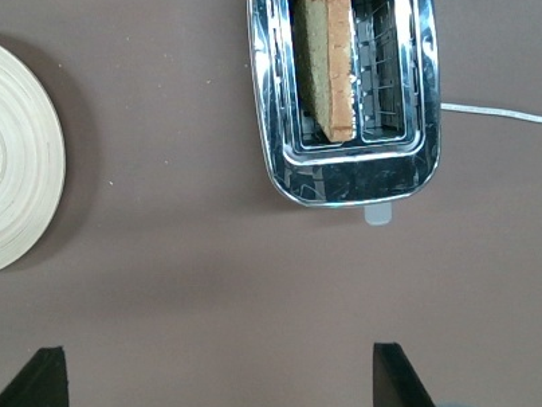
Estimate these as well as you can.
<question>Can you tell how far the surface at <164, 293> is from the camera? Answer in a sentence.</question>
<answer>The depth of the surface at <164, 293> is 662 millimeters.</answer>
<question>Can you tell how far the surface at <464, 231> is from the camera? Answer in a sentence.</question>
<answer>The depth of the surface at <464, 231> is 639 millimeters.</answer>
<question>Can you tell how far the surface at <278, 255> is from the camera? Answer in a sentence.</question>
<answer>The depth of the surface at <278, 255> is 650 millimeters.</answer>
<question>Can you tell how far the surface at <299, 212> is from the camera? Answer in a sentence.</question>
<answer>The depth of the surface at <299, 212> is 639 millimeters.</answer>
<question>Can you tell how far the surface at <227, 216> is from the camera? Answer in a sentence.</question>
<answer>The depth of the surface at <227, 216> is 641 millimeters.</answer>
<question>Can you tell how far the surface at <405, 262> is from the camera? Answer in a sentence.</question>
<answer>The depth of the surface at <405, 262> is 648 millimeters.</answer>
